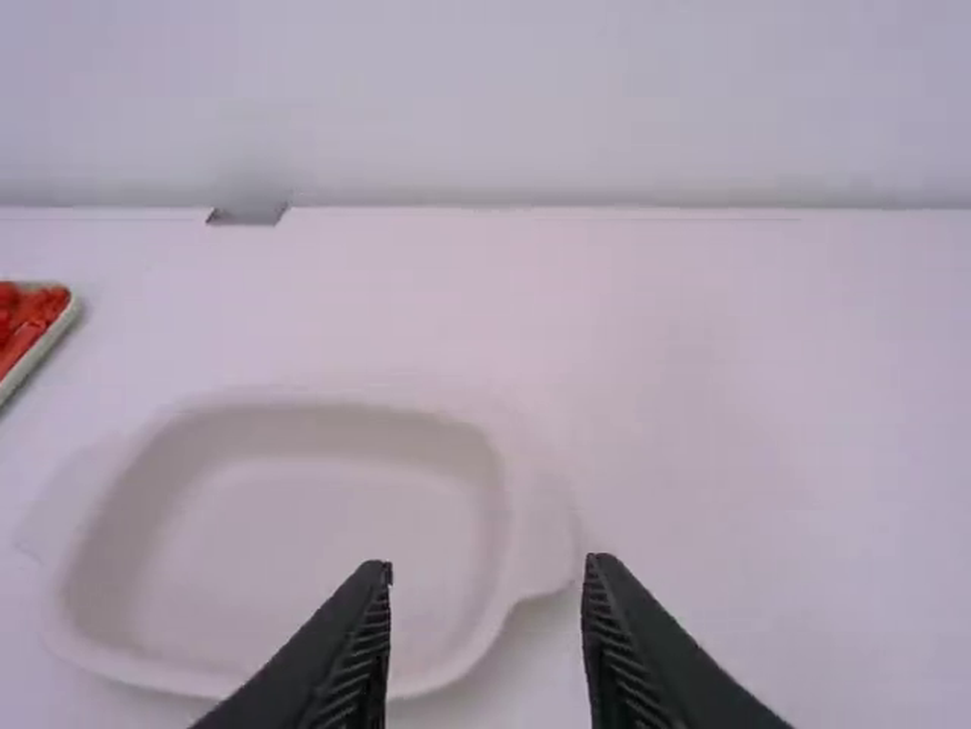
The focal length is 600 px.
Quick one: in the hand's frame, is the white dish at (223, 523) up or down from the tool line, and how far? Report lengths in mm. down by 125 millimeters
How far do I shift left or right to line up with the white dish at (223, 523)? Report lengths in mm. left by 134 millimeters
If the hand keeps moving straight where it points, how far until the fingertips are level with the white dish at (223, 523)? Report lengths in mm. 163 millimeters
